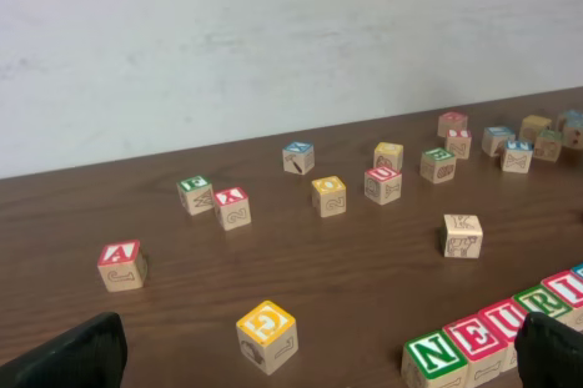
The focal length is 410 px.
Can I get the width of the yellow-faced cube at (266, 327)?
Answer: 4.1 centimetres.
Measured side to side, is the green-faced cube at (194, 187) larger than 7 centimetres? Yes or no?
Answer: No.
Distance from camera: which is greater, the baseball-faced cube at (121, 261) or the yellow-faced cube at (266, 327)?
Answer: The baseball-faced cube.
